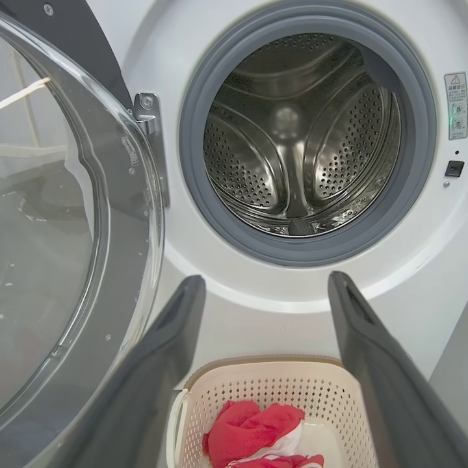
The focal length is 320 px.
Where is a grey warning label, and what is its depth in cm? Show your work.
Pixel: (455, 105)
Edges: (454, 73), (459, 138)
Span in pixels = √((459 - 454)² + (138 - 73)²) = 65 px
Physical span ≈ 7.8 cm
Depth = focal length · physical span / span in pixels = 320 · 7.8 / 65 = 38.4 cm
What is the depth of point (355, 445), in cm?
48.1
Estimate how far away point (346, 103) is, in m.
0.655
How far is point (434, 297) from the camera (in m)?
0.501
